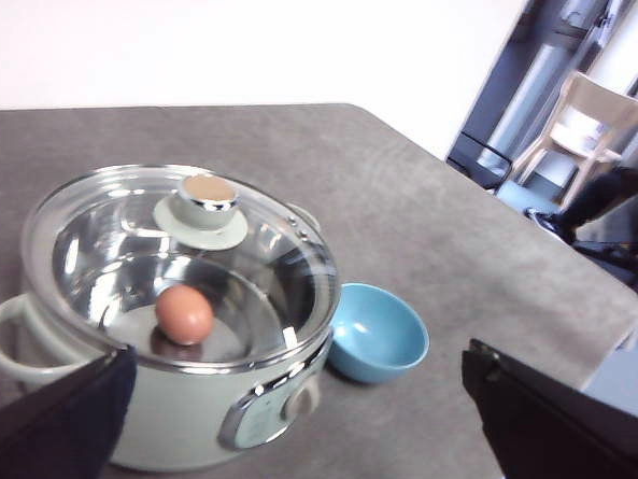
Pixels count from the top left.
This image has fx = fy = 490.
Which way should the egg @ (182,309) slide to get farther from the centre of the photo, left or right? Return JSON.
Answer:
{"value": "left"}
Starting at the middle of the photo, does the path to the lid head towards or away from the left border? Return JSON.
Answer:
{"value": "towards"}
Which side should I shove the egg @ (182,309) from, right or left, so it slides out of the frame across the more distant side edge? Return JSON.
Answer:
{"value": "left"}
